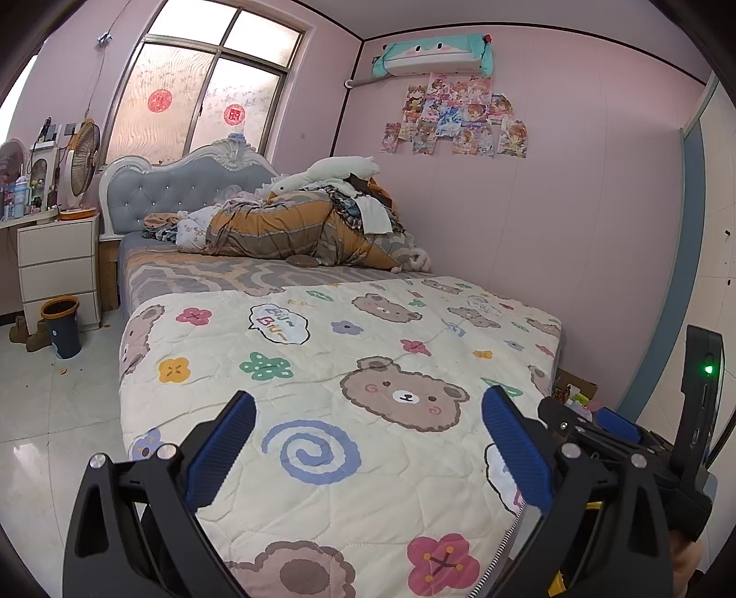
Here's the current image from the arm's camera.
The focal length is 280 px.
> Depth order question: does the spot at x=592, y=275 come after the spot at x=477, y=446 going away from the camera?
Yep.
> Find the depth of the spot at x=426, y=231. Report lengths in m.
2.00 metres.
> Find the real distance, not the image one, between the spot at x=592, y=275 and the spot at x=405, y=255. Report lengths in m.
1.21 metres.
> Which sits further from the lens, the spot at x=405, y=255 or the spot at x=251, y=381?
The spot at x=405, y=255.
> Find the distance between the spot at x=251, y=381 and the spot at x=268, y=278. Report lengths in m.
0.72 metres.
